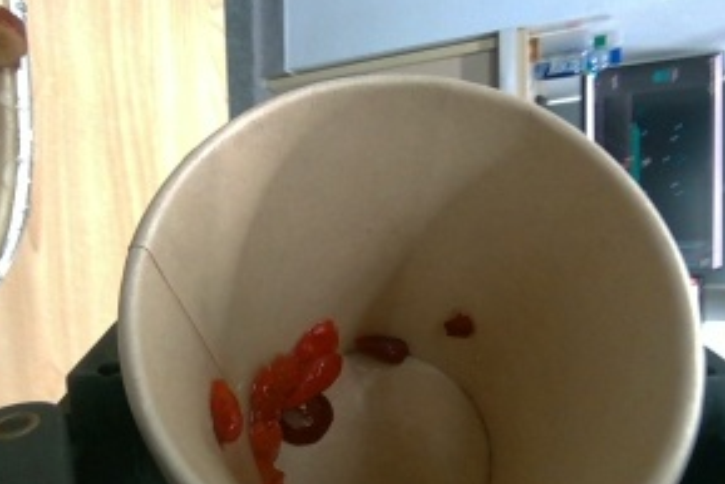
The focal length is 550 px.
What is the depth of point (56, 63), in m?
0.310
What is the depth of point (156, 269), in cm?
7.6
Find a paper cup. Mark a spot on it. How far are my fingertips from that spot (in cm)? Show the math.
Where the fingertips would meet: pixel (375, 307), depth: about 11.2 cm
Paper cup: pixel (395, 201), depth: about 10.7 cm
Forward = object depth - fingertip depth = 10.7 - 11.2 = -0.5 cm
Right of the fingertips: about 0.3 cm
Down from the fingertips: about -2.1 cm
Total distance = sqrt(forward^2 + right^2 + down^2) = sqrt((-0.5)^2 + 0.3^2 + (-2.1)^2) = 2.2 cm
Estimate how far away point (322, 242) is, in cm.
11.0
